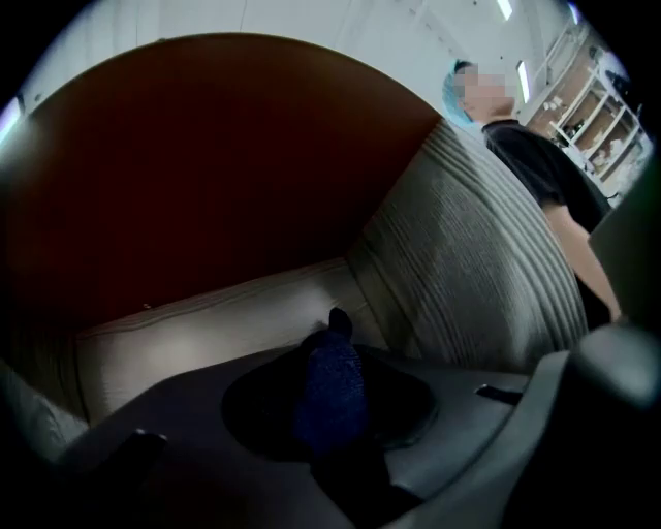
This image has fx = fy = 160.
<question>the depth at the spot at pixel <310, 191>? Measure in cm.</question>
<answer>7cm</answer>
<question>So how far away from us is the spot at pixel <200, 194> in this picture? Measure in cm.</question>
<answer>4cm</answer>
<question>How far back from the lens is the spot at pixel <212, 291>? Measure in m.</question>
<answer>0.10m</answer>
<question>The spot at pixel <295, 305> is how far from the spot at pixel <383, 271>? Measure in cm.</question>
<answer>8cm</answer>
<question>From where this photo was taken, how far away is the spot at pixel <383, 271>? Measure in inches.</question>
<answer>5in</answer>
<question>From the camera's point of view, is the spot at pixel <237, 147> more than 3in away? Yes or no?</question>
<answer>No</answer>
